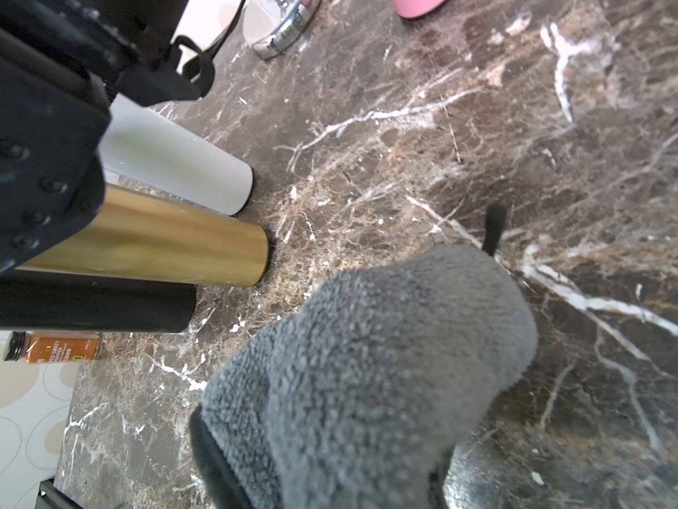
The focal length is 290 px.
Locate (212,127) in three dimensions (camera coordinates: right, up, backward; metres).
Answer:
(-0.195, 0.184, -0.452)

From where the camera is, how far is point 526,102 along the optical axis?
17.7 centimetres

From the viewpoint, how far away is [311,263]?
263mm

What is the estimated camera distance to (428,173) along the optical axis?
0.209m

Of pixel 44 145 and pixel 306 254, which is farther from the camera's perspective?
pixel 306 254

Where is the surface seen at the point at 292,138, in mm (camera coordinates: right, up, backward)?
(-51, 121, -321)

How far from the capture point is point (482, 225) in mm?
178

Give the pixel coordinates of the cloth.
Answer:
[369, 374]

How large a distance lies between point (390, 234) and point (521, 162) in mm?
97

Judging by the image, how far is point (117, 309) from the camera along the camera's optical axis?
0.308 metres

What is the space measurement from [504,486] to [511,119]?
0.201 meters

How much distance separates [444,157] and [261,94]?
0.938 ft

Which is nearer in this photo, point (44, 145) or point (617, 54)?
point (44, 145)

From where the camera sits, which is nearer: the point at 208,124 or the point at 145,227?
the point at 145,227

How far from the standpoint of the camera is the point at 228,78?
1.500 feet

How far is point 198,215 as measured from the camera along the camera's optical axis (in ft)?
0.792

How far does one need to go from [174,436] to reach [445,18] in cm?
47.7

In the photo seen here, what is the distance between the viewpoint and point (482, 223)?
178 millimetres
